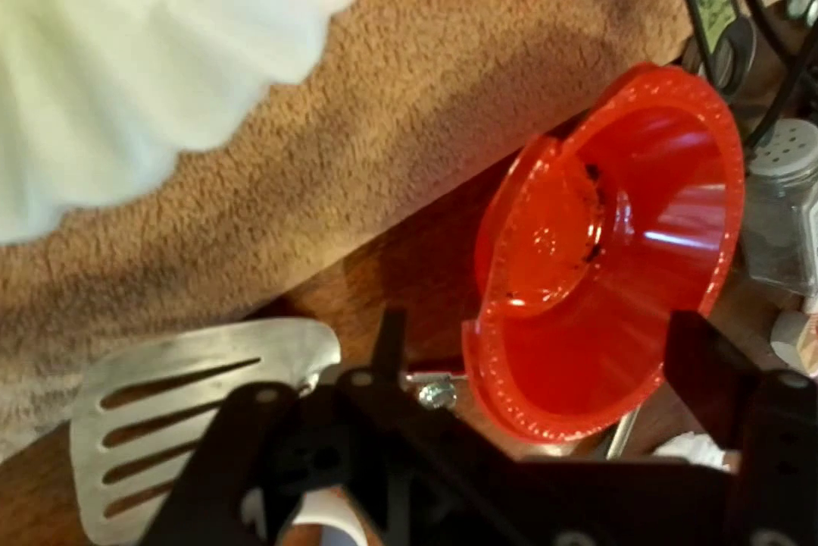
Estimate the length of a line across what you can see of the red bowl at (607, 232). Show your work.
Actual size ≈ 13.3 cm
Edges: (501, 426), (703, 80)
Size in pixels = sqrt((703 - 501)^2 + (426 - 80)^2) = 401 px
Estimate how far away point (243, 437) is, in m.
0.098
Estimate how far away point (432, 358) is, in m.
0.244
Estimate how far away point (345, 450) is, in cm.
11.6
